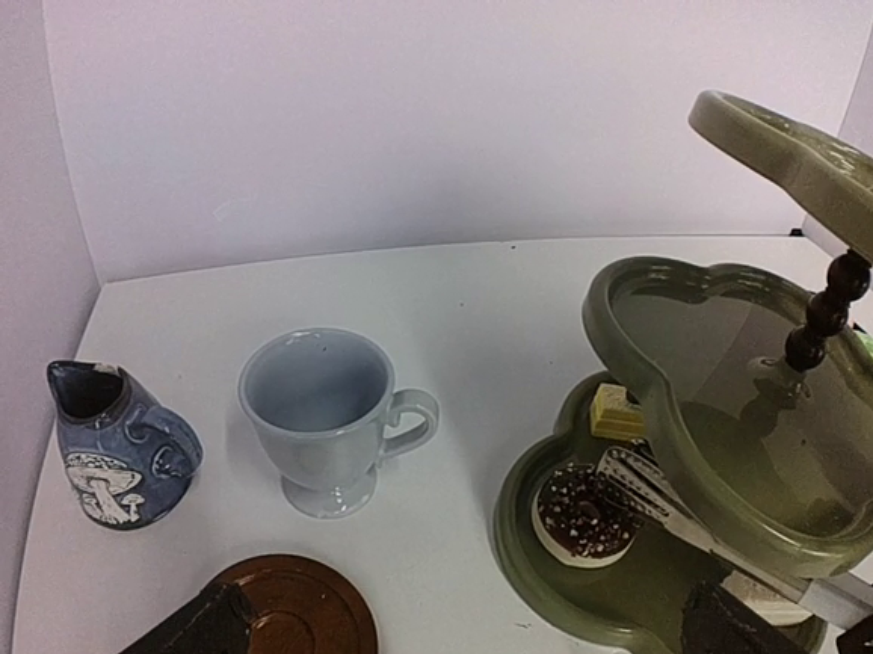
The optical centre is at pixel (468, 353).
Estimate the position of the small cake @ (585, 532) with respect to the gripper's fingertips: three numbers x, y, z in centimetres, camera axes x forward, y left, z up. (19.8, -7.0, -5.4)
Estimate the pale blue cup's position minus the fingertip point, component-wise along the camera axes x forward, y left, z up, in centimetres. (22.8, 9.5, 2.1)
